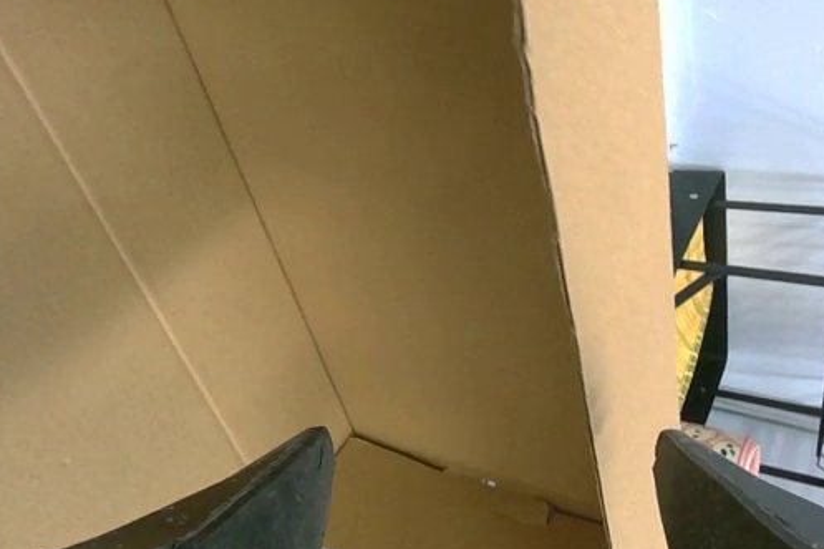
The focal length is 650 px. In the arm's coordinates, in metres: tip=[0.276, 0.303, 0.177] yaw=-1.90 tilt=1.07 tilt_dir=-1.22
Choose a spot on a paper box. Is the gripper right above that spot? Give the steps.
Paper box: pixel (285, 191)
Spot straight below the gripper: (132, 336)
Gap right in the picture ~ 0.056 m
Gap up in the picture ~ 0.051 m
Picture right, in the arm's axes = (cos(yaw), sin(yaw)) = (cos(-1.90), sin(-1.90)) = (-0.323, -0.946)
Picture up, in the arm's axes = (-sin(yaw), cos(yaw)) = (0.946, -0.323)
Move = gap right * picture right + gap up * picture up = 0.056 * (-0.323, -0.946) + 0.051 * (0.946, -0.323) = (0.030, -0.069) m
Target = tip + move = (0.276, 0.303) + (0.030, -0.069) = (0.306, 0.234) m
Length of the move = sqrt(0.030**2 + (-0.069)**2) = 0.075 m
Lined up (within 0.02 m)? 0.075 >= 0.02, so no
